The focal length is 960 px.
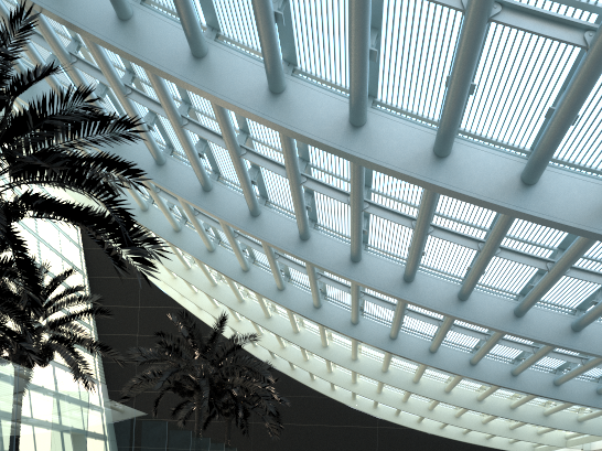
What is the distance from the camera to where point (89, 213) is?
11.4m

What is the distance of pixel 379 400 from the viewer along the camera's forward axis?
33954mm

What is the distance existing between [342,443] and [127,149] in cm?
2541

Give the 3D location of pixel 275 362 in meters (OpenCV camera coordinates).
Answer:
(-1.08, 5.72, 40.62)

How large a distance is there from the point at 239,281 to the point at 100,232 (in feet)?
34.9

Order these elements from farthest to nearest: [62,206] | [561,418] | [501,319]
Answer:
[561,418], [501,319], [62,206]

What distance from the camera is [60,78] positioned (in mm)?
17799

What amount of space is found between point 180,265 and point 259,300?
4.11m

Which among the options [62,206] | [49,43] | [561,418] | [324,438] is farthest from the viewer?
[324,438]

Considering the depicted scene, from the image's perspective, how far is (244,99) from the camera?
1095cm

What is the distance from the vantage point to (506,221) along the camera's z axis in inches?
465

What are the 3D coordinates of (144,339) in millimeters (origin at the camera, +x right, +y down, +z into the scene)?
(-6807, 4866, 41731)

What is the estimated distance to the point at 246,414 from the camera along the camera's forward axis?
37108 mm

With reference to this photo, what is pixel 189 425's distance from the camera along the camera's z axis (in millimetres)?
40599

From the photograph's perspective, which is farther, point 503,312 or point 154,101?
point 503,312

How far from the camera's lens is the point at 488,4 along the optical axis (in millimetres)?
7593

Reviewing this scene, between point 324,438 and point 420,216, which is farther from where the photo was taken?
point 324,438

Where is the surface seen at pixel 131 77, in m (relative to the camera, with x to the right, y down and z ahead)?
(-2.45, -2.08, 14.51)

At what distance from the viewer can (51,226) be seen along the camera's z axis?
126 feet

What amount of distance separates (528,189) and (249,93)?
3.15m

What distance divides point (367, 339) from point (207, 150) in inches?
309

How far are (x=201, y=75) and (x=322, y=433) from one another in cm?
3099
